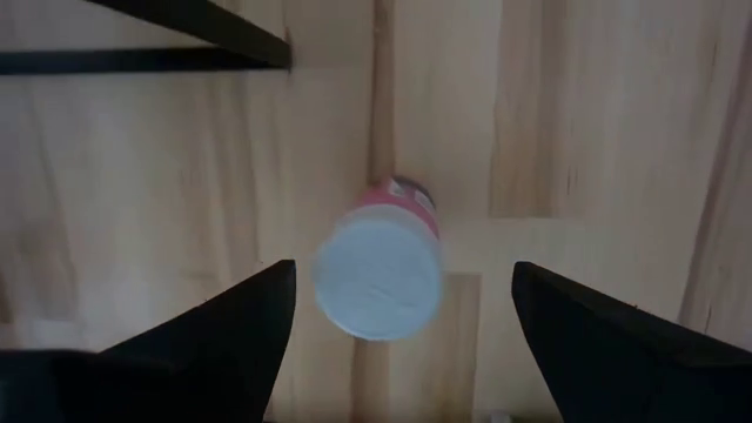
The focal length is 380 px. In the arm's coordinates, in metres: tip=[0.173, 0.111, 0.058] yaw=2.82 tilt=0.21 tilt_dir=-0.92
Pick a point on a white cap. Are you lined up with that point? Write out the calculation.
White cap: pixel (378, 273)
Where the gripper would land: (413, 281)
Gap right in the picture ~ -0.009 m
Gap up in the picture ~ 0.004 m
Picture right, in the arm's axes = (cos(yaw), sin(yaw)) = (cos(2.82), sin(2.82)) = (-0.949, 0.316)
Picture up, in the arm's axes = (-sin(yaw), cos(yaw)) = (-0.316, -0.949)
Move = gap right * picture right + gap up * picture up = -0.009 * (-0.949, 0.316) + 0.004 * (-0.316, -0.949) = (0.007, -0.007) m
New position = tip + move = (0.173, 0.111) + (0.007, -0.007) = (0.180, 0.104) m
Length of the move = sqrt(0.007**2 + (-0.007)**2) = 0.010 m
Lined up (within 0.02 m)? 0.010 < 0.02, so yes
